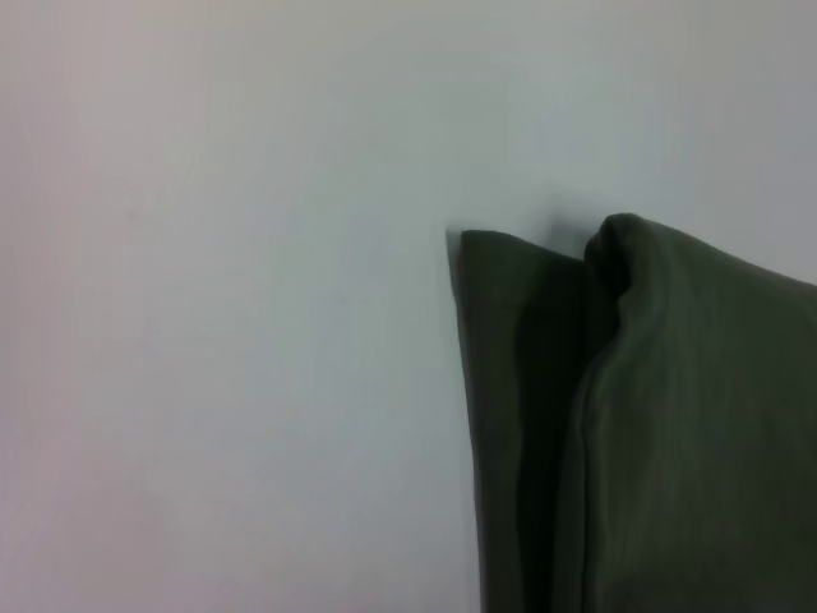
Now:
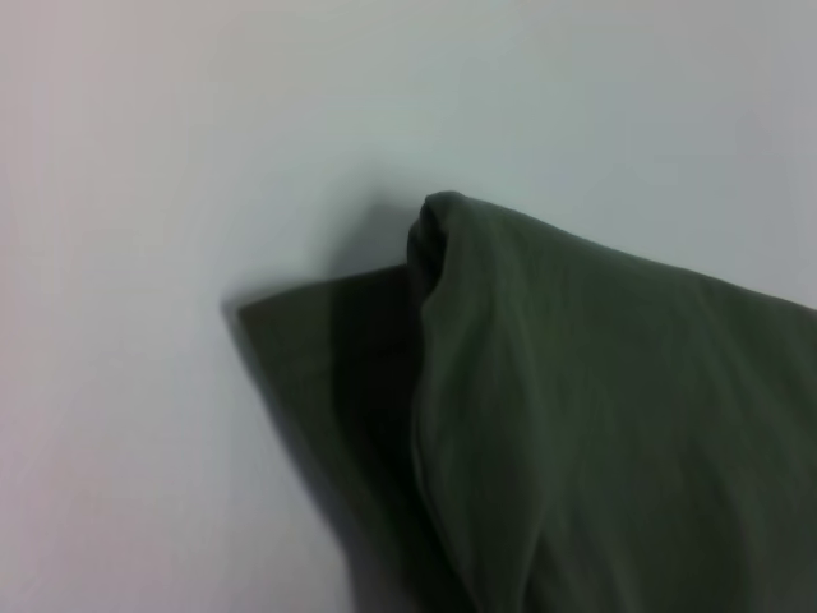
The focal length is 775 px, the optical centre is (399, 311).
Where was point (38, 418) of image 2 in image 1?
[343, 366]
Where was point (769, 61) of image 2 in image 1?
out of view
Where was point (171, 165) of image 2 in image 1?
[418, 181]
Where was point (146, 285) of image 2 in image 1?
[405, 272]
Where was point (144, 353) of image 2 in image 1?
[406, 323]
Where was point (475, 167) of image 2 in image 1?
[632, 187]
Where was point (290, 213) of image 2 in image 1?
[498, 221]
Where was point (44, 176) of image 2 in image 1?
[339, 187]
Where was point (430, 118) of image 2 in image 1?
[596, 145]
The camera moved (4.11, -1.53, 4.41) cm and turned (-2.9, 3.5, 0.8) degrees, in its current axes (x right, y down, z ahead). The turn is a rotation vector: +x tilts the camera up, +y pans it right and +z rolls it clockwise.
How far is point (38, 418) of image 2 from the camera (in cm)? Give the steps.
Same point in image 1: (343, 366)
Lens distortion: small
With the camera's turn undone = (343, 366) rotated by (2.9, -3.5, -0.8) degrees = (296, 328)
Disparity in x = 296 − 38 = 258 px
Pixels from centre = 296 − 399 = -103 px
Depth = (focal length × move right − pixels from centre × move ahead) / disparity = (775 × 4.11 − (-103) × 4.41) / 258 = (3185.25 − (-454.23)) / 258 = 3639.48 / 258 = 14.1 cm
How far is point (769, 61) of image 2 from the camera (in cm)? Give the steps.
Same point in image 1: out of view, so can't triangulate
Depth by eye ≈ 37.6 cm
